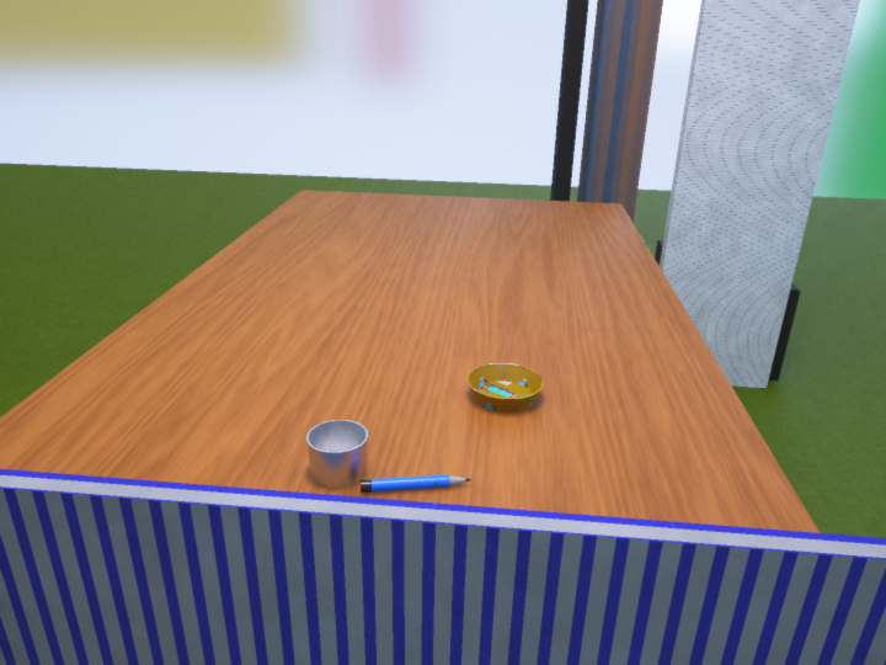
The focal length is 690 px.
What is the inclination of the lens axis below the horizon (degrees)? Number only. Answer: 24
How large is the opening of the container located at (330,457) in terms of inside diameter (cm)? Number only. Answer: 7
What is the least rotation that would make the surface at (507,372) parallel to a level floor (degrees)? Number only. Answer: 65
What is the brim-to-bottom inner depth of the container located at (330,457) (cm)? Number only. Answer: 5
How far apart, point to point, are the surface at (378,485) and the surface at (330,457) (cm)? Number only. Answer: 6
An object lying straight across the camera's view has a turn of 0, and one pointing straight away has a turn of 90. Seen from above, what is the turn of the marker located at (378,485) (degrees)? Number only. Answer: 7
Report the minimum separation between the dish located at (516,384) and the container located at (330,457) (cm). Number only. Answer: 20
